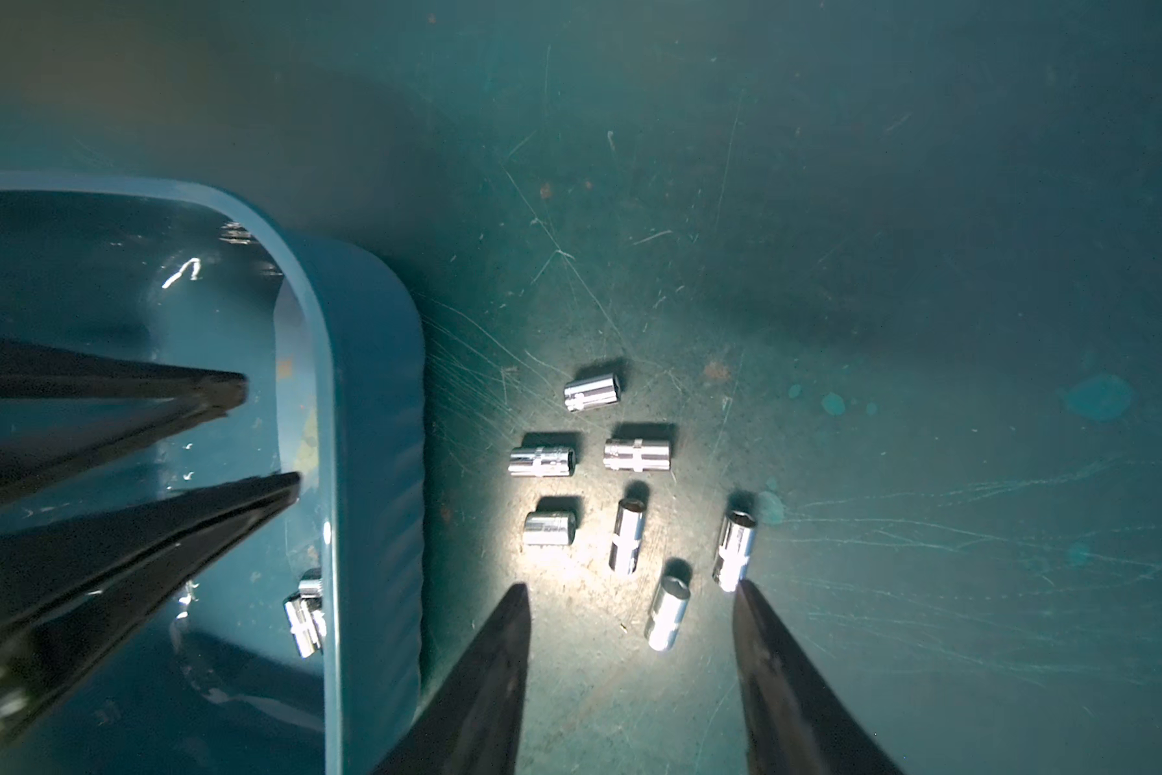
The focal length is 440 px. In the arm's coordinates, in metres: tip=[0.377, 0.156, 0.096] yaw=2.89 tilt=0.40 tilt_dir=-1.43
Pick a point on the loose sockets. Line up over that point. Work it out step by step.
Loose sockets: pixel (638, 455)
Where the gripper would land: (656, 487)
Gap right in the image ≈ -0.007 m
Gap up in the image ≈ 0.015 m
Image right, in the arm's axes = (cos(yaw), sin(yaw)) = (cos(2.89), sin(2.89)) = (-0.969, 0.249)
Image up, in the arm's axes = (-sin(yaw), cos(yaw)) = (-0.249, -0.969)
Move = gap right × image right + gap up × image up = -0.007 × (-0.969, 0.249) + 0.015 × (-0.249, -0.969) = (0.003, -0.016) m
New position = tip + move = (0.377, 0.156) + (0.003, -0.016) = (0.380, 0.140) m
Distance to move = √(0.003² + (-0.016)²) = 0.016 m
Lined up before moving (within 0.02 m)? 0.016 < 0.02, so yes
